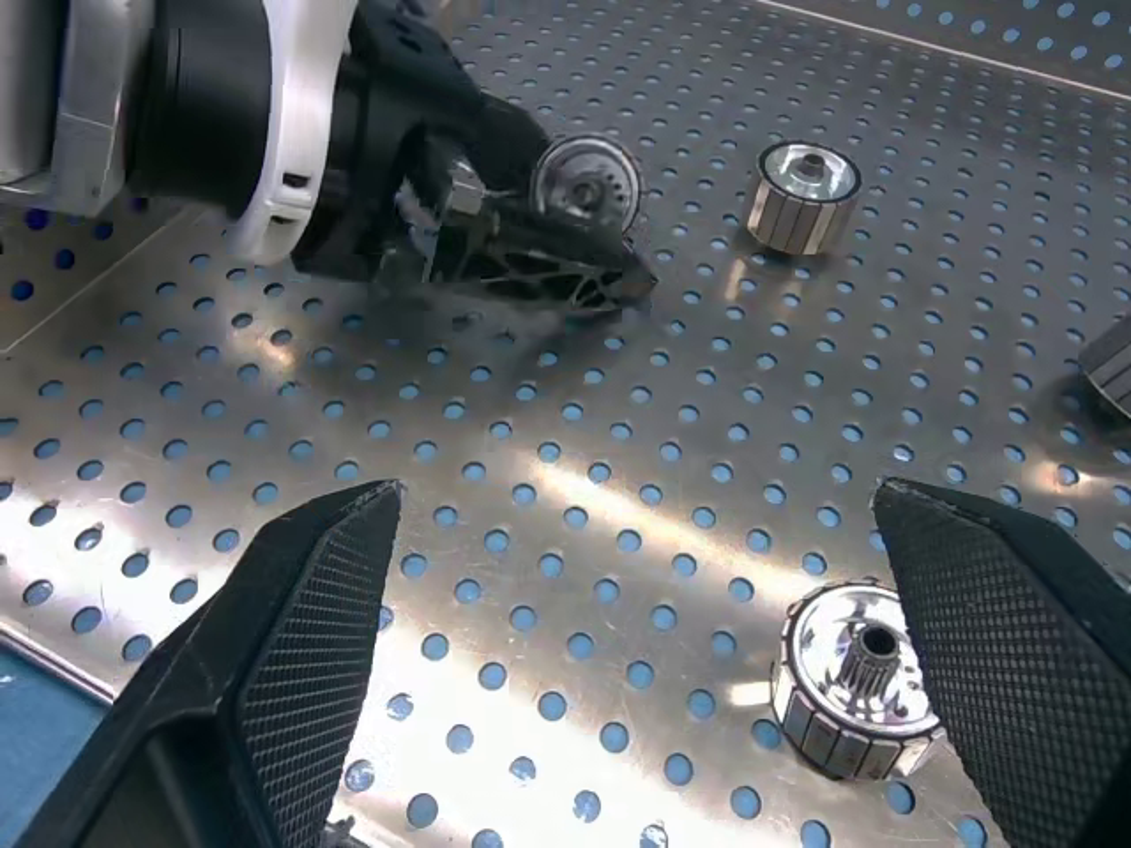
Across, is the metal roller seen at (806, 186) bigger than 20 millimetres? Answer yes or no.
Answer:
Yes.
